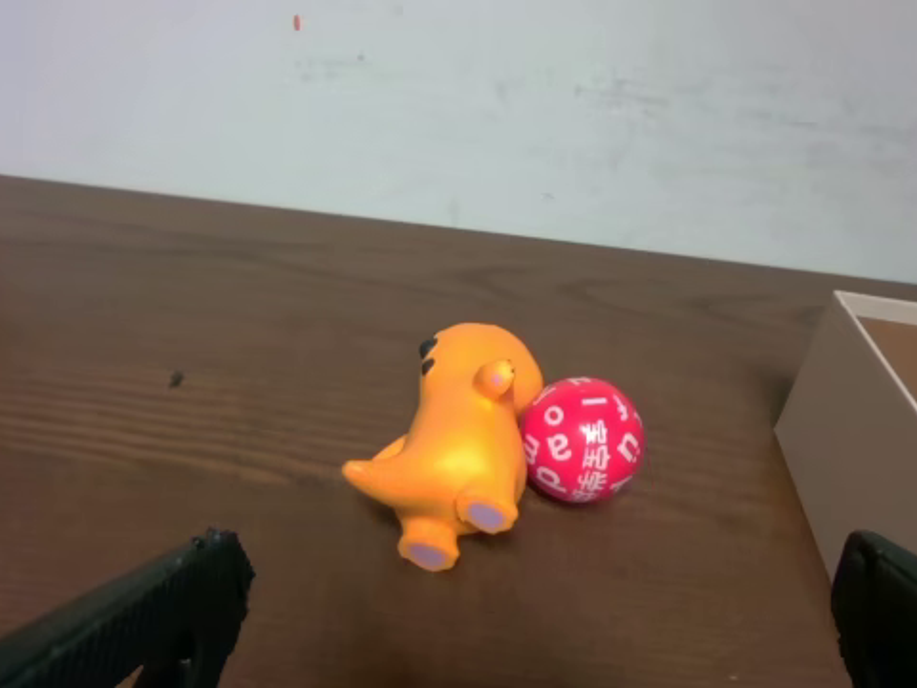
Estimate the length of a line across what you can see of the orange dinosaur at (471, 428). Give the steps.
Real size: about 12.4 cm
Edge pixels: (397, 543), (525, 345)
Apparent size = sqrt((525 - 397)^2 + (543 - 345)^2) = 236 px
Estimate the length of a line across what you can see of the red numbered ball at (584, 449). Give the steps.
Real size: about 6.0 cm
Edge pixels: (574, 379), (593, 501)
Apparent size = sqrt((593 - 574)^2 + (501 - 379)^2) = 123 px
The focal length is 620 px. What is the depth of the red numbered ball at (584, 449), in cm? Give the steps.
Distance = focal length * real size / apparent size = 620 * 6.0 / 123 = 30.2 cm
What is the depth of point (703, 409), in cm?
41.0
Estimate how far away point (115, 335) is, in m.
0.40
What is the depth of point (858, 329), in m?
0.31
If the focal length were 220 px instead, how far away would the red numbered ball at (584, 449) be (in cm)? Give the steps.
Distance = focal length * real size / apparent size = 220 * 6.0 / 123 = 10.7 cm
